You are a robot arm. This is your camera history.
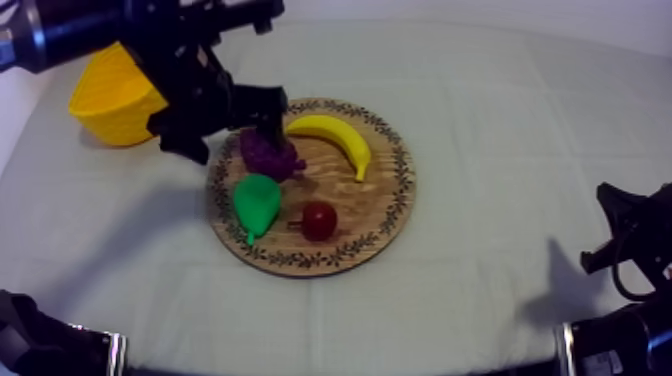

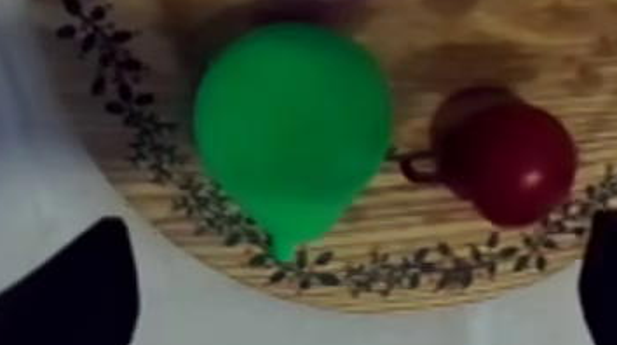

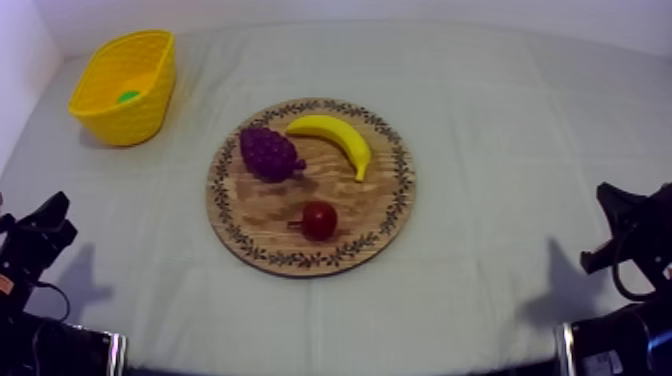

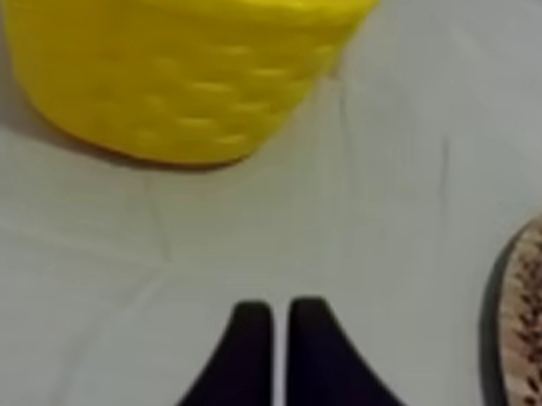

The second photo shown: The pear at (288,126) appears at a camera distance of 22.8 centimeters.
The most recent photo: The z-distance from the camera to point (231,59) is 34.9 centimeters.
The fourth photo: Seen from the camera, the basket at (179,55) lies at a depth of 34.5 centimeters.
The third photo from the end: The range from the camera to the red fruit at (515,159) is 25.7 centimeters.
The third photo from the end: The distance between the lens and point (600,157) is 29.8 centimeters.
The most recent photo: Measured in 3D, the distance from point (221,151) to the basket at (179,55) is 7.5 centimeters.
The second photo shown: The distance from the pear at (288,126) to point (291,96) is 1.0 centimeters.
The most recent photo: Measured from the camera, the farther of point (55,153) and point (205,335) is point (55,153).
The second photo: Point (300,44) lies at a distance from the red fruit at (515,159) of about 9.7 centimeters.
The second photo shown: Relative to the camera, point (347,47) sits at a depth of 22.8 centimeters.
